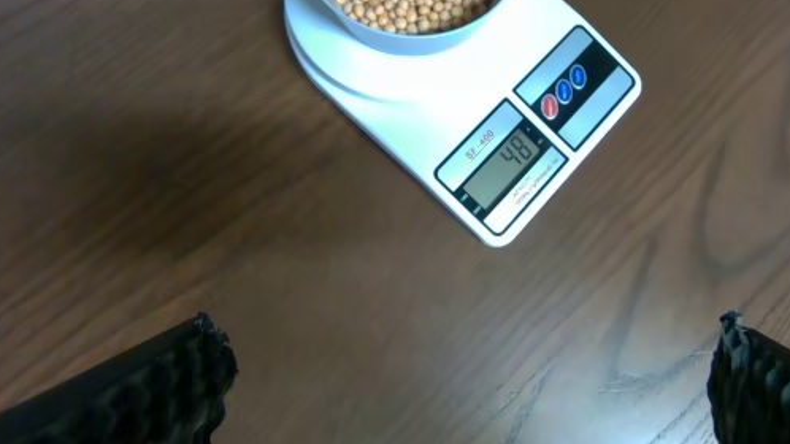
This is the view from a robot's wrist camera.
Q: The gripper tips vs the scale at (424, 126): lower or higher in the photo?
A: lower
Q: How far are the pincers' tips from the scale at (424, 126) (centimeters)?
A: 22.5
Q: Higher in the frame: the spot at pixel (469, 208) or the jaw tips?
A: the spot at pixel (469, 208)
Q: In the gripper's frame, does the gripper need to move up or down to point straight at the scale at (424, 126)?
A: down
